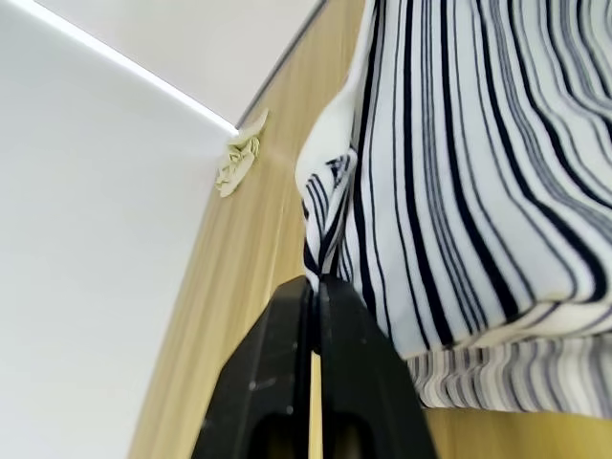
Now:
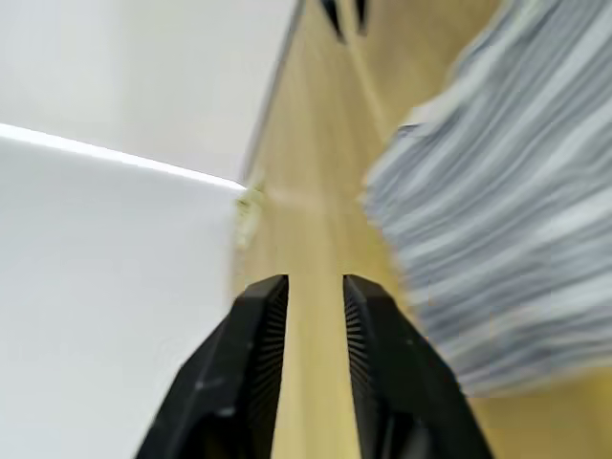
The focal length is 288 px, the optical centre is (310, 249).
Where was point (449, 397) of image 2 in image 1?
on the gripper
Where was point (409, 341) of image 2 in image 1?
on the gripper
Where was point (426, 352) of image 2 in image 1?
on the gripper
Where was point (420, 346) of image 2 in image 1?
on the gripper
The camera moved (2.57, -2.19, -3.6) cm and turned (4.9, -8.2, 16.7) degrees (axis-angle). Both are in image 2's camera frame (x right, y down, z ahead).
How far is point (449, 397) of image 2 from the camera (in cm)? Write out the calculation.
Match in image 1: it moves with the camera, so can't triangulate
Depth: about 5.4 cm
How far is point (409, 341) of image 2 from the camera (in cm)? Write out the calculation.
Match in image 1: it moves with the camera, so can't triangulate
Depth: about 6.3 cm
